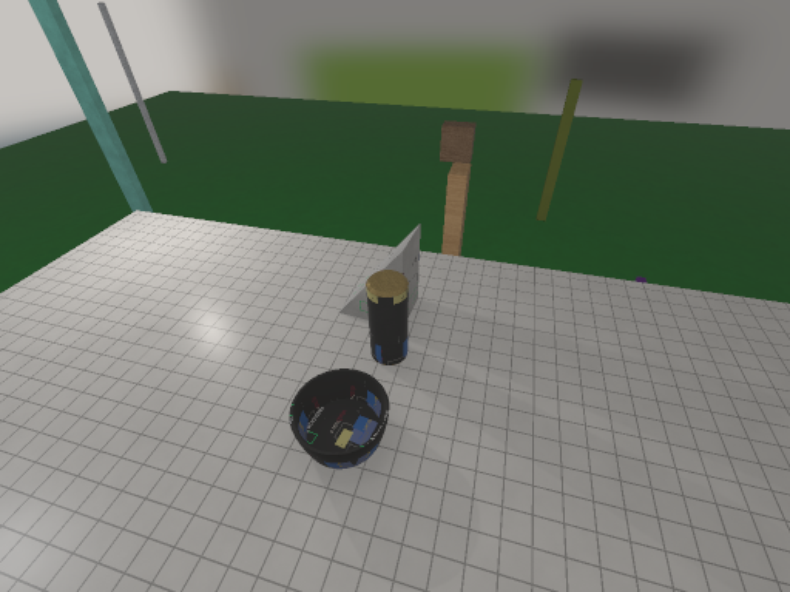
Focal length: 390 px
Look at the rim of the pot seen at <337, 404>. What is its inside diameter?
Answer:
Approx. 10.6 cm
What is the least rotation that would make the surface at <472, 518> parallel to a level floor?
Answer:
Approx. 0 degrees
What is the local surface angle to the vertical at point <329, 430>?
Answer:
Approx. 90 degrees
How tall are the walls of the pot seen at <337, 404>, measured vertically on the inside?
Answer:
Approx. 4.6 cm
